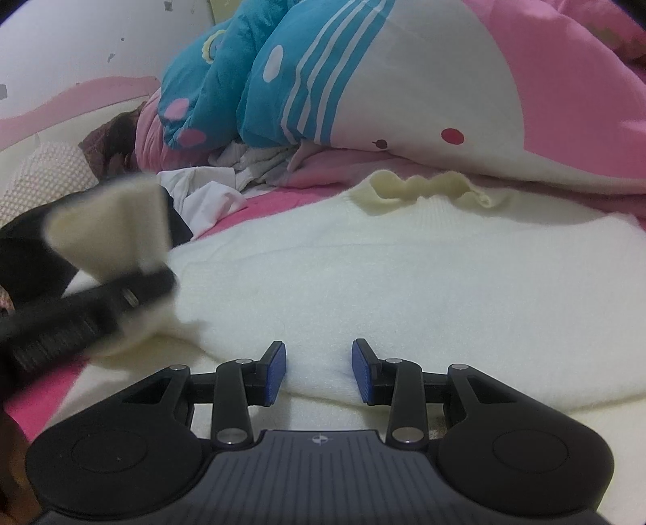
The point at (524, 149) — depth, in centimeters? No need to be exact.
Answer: ~20 cm
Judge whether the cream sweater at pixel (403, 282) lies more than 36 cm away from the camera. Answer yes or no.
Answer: no
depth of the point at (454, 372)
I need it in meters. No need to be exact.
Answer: ~0.09 m
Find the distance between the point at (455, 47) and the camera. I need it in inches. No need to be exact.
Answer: ~7 in
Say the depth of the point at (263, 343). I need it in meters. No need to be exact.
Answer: ~0.15 m
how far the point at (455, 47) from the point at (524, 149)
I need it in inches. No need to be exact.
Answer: ~4 in
